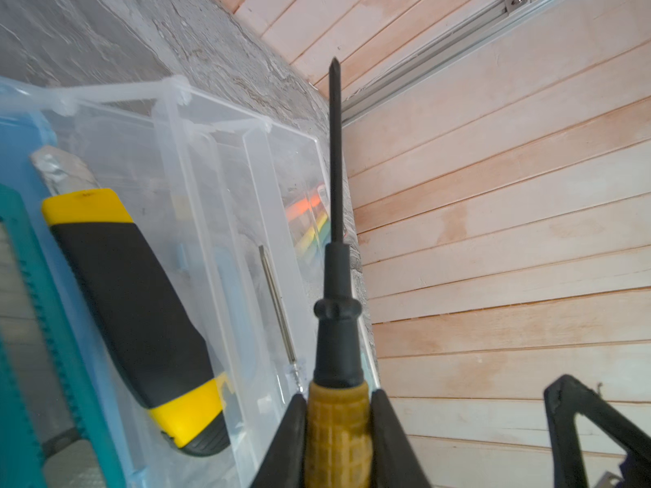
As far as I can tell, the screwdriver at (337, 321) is 9 cm from the camera.
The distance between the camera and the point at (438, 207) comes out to 52 cm.
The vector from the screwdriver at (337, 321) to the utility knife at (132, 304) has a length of 11 cm.
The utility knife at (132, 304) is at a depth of 13 cm.
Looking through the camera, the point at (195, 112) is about 16 cm away.
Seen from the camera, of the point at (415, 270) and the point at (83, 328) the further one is the point at (415, 270).
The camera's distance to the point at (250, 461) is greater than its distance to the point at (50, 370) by 3 cm.
